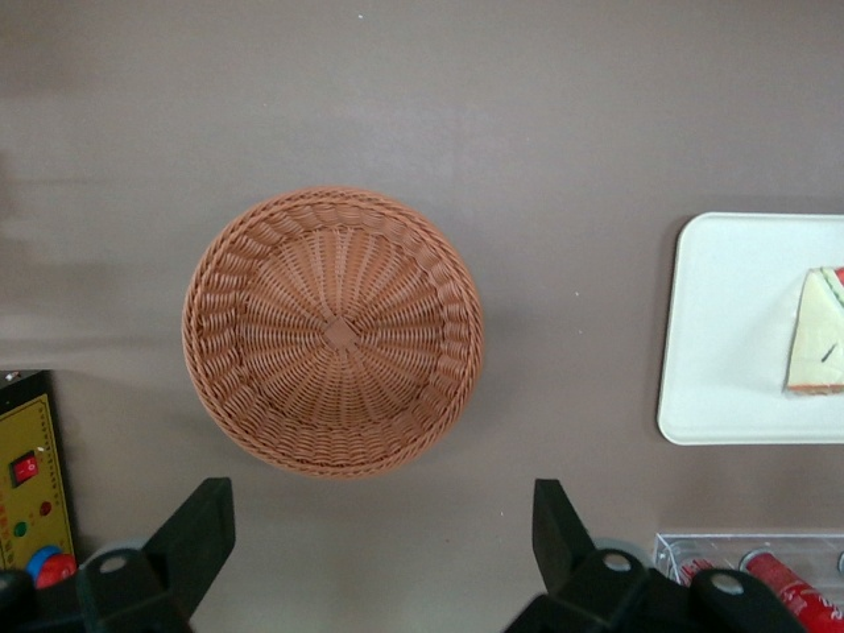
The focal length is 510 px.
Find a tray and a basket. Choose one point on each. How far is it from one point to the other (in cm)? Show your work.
Tray: at (727, 330), depth ≈ 57.7 cm
Basket: at (332, 330), depth ≈ 54.3 cm
Gap across the image ≈ 44.1 cm
Depth gap = 57.7 - 54.3 = 3.4 cm
Total distance = √(gap across the image² + depth gap²) = √(44.1² + 3.4²) = 44.2 cm
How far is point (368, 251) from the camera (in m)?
0.53
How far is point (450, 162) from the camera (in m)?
0.53
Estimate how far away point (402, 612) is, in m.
0.63
